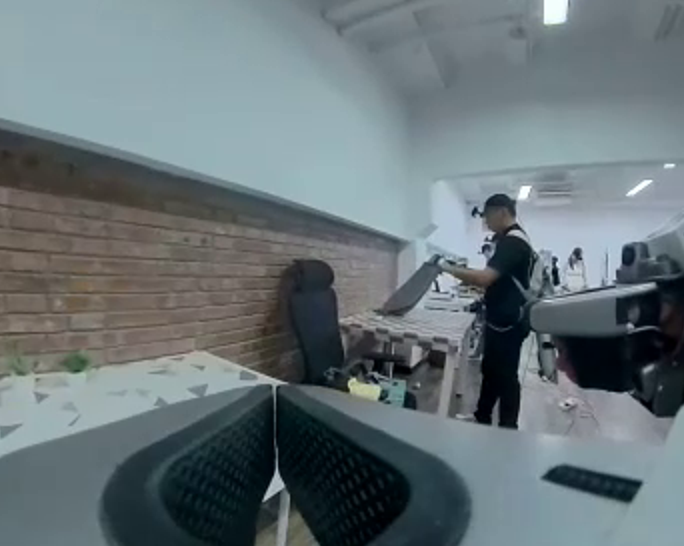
(1) what's the real distance the table located at x=91, y=393 to the spot at x=275, y=233
Answer in cm. Tell me briefly.
Solution: My estimate is 108.1 centimeters.
(2) Who's closer to the camera, the table located at x=91, y=393 or the spot at x=217, y=367? Tell me briefly.
Solution: The table located at x=91, y=393, it seems.
(3) I want to know how far the spot at x=241, y=85 is from the camera. Answer in cm. Tell me briefly.
Solution: Its depth is about 103.9 centimeters.
(4) Can you see whether the spot at x=345, y=251 or the spot at x=85, y=7 is farther from the camera? Tell me briefly.
Solution: The spot at x=345, y=251 is further away.
(5) Taking depth into account, what's the distance between the spot at x=241, y=85 and the spot at x=207, y=287 (cm)? Tell me briefly.
Solution: Roughly 85.3 centimeters in a straight line.
